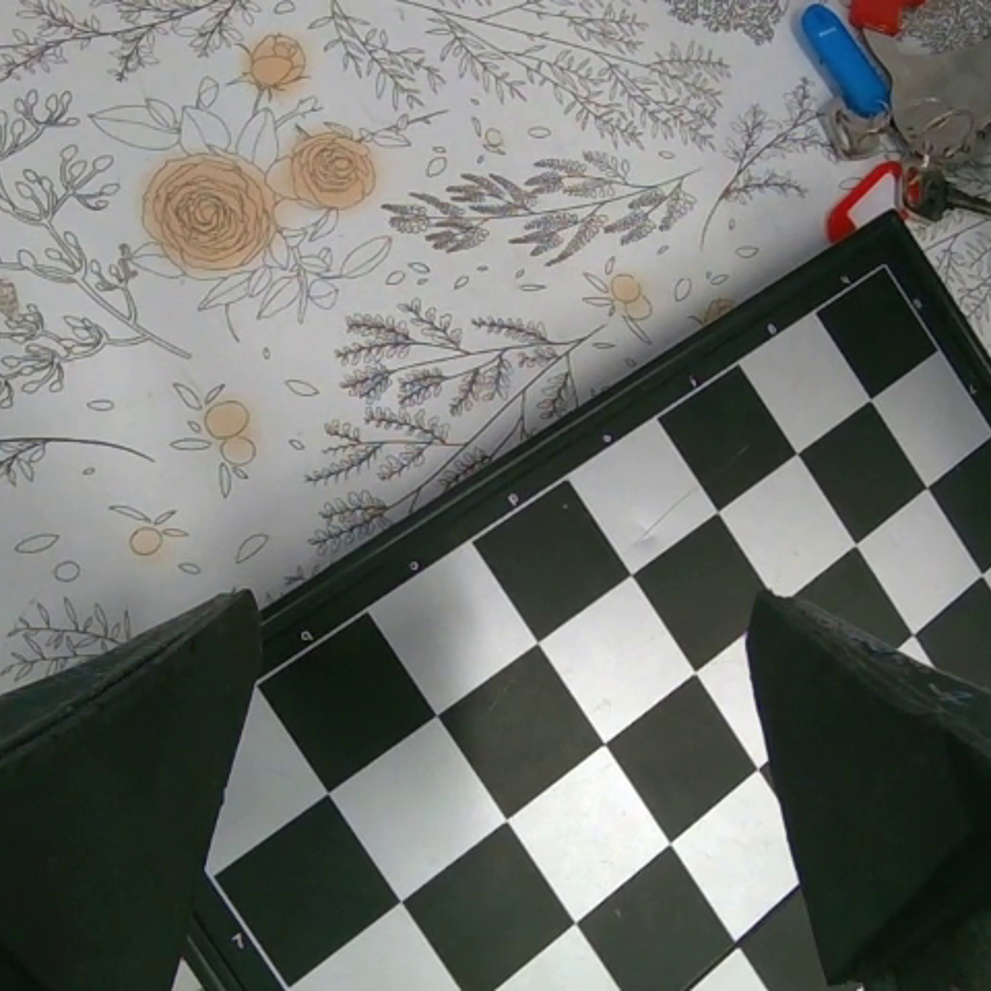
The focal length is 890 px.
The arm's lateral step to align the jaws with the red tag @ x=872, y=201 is 0.140 m right.
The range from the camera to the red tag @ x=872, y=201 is 0.336 m.
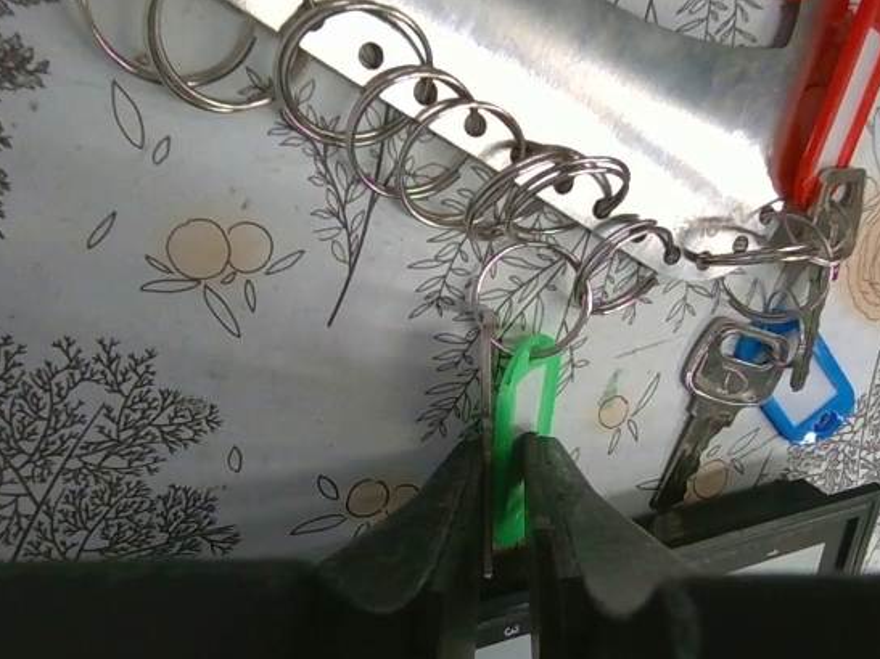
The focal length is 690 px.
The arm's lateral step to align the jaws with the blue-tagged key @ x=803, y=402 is 0.077 m right.
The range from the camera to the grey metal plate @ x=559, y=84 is 0.123 m.
